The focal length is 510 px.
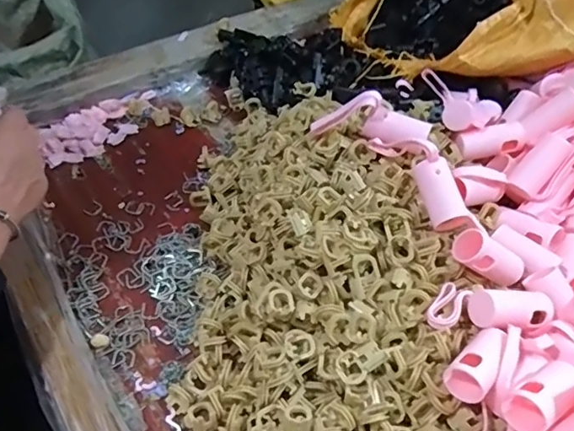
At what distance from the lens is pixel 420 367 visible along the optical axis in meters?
0.406

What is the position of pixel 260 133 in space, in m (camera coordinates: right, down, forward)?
(-0.032, -0.095, 0.602)

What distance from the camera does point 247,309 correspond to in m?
0.459

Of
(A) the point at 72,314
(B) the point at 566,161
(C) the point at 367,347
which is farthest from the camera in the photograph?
(B) the point at 566,161

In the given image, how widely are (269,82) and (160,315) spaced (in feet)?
1.072

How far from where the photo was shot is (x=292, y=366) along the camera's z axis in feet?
1.393

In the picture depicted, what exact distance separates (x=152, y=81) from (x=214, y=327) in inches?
15.11

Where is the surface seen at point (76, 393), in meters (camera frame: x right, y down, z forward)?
(-0.176, 0.148, 0.407)

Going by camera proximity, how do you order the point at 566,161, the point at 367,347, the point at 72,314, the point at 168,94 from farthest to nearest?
1. the point at 168,94
2. the point at 566,161
3. the point at 72,314
4. the point at 367,347

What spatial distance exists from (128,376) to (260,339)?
0.396 ft

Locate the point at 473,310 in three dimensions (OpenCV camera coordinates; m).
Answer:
(0.155, 0.081, 0.440)

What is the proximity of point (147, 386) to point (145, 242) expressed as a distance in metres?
0.159

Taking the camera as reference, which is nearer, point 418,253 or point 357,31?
point 418,253

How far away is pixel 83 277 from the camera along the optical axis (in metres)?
0.498

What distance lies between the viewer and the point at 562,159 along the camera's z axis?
523 millimetres

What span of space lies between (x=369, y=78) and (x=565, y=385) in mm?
402

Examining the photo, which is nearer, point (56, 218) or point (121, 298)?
point (121, 298)

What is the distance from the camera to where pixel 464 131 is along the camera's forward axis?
556 mm

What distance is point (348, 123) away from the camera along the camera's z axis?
545mm

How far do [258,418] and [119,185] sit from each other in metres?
0.315

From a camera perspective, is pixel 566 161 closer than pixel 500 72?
Yes

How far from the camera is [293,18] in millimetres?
784

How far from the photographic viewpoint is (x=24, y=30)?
0.981 m
